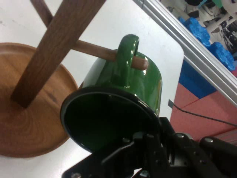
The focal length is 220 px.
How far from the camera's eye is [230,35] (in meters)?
2.590

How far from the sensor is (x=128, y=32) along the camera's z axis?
50.3 cm

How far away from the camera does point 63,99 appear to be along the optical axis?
0.319m

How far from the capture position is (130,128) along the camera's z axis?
0.207 m

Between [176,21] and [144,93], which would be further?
[176,21]

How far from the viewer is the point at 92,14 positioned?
0.514 feet

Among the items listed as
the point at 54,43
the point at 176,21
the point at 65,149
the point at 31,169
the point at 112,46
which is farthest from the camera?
the point at 176,21

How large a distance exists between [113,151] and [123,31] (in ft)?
1.314

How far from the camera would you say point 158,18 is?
76.5 centimetres

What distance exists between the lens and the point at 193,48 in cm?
80.6

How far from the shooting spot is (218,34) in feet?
7.907

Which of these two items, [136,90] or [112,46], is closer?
[136,90]

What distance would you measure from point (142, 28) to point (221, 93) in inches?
24.02

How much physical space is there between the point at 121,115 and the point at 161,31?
1.415 feet

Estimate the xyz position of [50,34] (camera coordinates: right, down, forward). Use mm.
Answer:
(-54, -43, 179)

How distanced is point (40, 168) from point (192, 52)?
0.693 m

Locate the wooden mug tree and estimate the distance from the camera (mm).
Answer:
(56, 40), 182 mm

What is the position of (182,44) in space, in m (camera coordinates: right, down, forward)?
(0.227, -0.159, 0.806)

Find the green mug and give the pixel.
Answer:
(122, 89)
